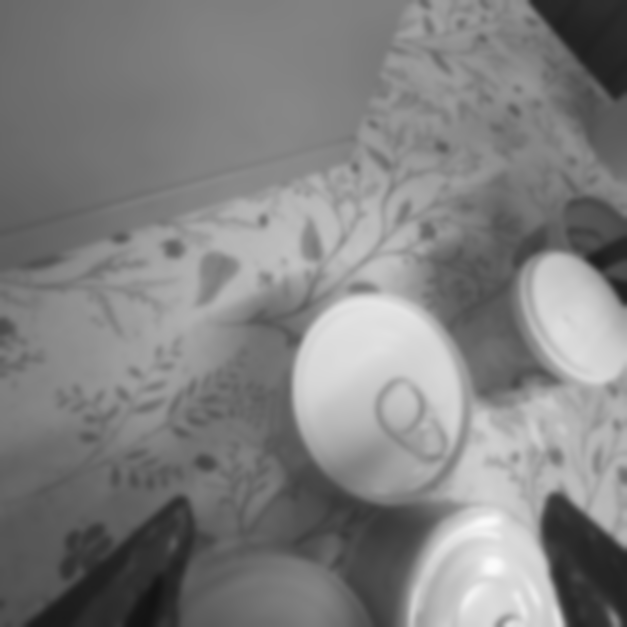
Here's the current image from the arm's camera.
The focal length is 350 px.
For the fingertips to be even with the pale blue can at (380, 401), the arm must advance 1.8 in.
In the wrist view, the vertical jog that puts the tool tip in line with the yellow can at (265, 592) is 0.9 in down.
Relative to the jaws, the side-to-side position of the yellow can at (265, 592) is 1.1 in to the left.
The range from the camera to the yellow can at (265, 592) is 3.9 in.
